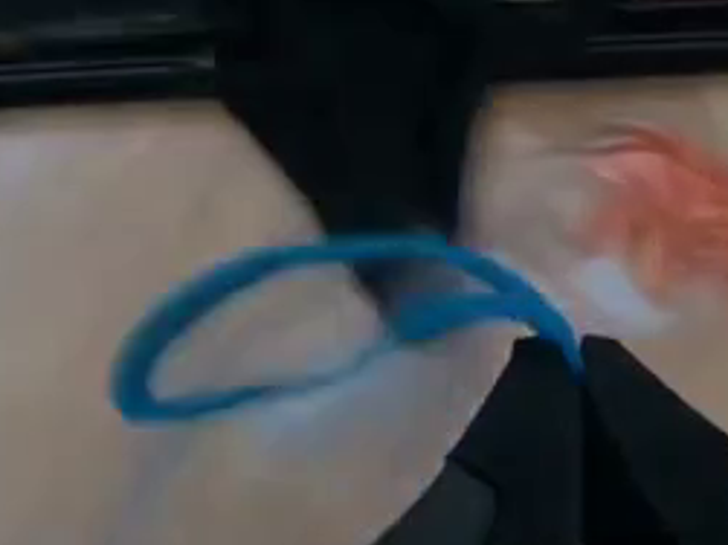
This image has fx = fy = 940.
Q1. Give me the range from the camera to the point at 648,157. Answer in inches. Number only.
A1. 19.0

Q2. How far are the point at 7,15 and the point at 648,157 from each other (inches)? Number only.
A2. 15.8

Q3. Depth reading at the point at 97,88 (inches)? Number only.
A3. 24.2

